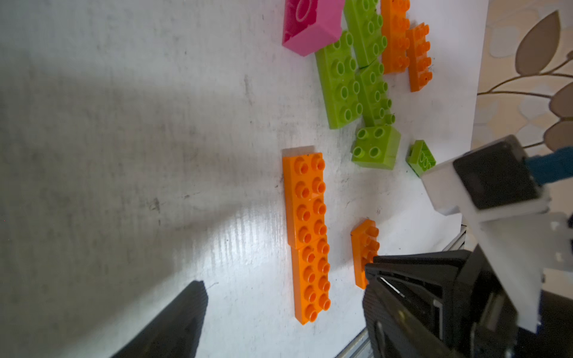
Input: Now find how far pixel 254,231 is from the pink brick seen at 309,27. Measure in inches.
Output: Around 4.6 inches
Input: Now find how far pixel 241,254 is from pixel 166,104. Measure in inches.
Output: Around 3.5 inches
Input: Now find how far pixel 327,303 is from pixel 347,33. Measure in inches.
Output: Around 7.8 inches
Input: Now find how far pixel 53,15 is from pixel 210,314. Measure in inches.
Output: Around 5.7 inches
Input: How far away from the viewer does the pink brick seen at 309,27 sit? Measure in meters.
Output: Around 0.110 meters
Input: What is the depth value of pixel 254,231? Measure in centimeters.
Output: Around 13.2 centimeters
